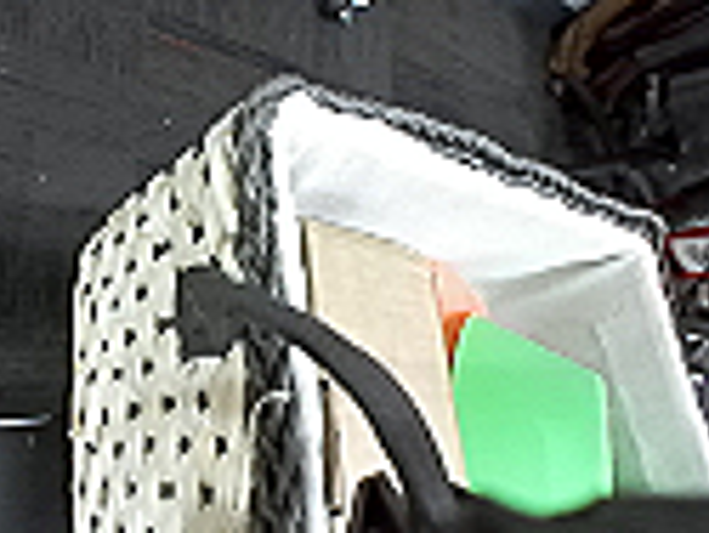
What is the distance between the surface at (110, 93) and the surface at (456, 70), measured point to point (feet)?
Answer: Estimated: 3.4 feet.
Distance between the surface at (524, 275) and the surface at (365, 53) please
[feet]
Answer: 3.3 feet or so.
Taking the surface at (365, 53) as the reference, how far behind it is the surface at (456, 70) in depth (feet)?
Answer: Looks like 0.8 feet.
Based on this photo, what's the distance between the surface at (558, 127) and the surface at (207, 59) (feet)?
Answer: I get 4.5 feet.
Tell me how far into the scene the surface at (524, 275) sits, measured from the camera. [feet]
Answer: Its depth is about 1.5 feet.
Okay, the surface at (207, 59) versus the surface at (110, 93): which one's closer to the camera?
Answer: It's the surface at (110, 93).
Which has the larger depth value, the surface at (558, 127) or the surface at (348, 31)?
Answer: My answer is the surface at (558, 127).
